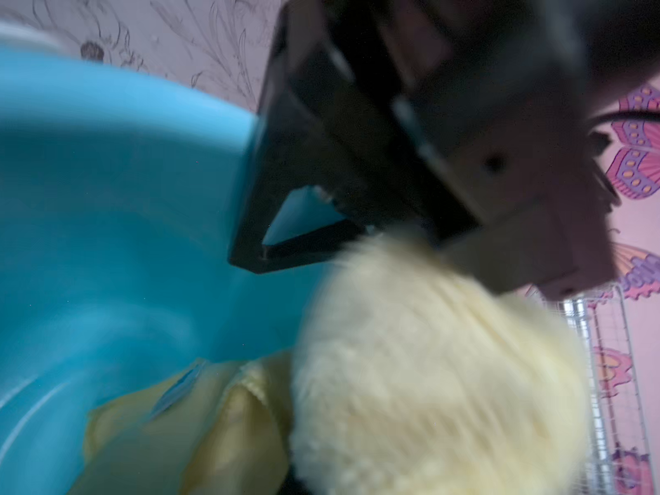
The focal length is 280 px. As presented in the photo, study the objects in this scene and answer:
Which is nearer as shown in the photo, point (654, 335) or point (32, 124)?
point (32, 124)

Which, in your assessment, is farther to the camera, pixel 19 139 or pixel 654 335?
pixel 654 335

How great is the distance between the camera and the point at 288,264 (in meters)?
0.095

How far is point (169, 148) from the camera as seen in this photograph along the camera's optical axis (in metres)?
0.067

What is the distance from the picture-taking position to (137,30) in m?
0.265

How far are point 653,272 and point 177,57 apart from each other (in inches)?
29.11

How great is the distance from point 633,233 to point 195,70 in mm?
707

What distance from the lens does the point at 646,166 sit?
1.520ft

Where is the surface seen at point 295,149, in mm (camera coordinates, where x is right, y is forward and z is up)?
(-7, 61, 20)

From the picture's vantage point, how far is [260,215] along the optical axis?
0.232 ft

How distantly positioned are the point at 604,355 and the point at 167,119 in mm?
650

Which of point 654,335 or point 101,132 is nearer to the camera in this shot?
point 101,132

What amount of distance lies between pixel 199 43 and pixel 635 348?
0.744 metres

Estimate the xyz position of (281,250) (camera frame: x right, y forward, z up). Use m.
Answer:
(-0.015, 0.090, -0.001)

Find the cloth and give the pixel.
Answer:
(423, 364)

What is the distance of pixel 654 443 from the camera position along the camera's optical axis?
1.301 ft

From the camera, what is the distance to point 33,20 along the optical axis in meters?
0.206

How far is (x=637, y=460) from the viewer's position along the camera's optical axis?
401mm
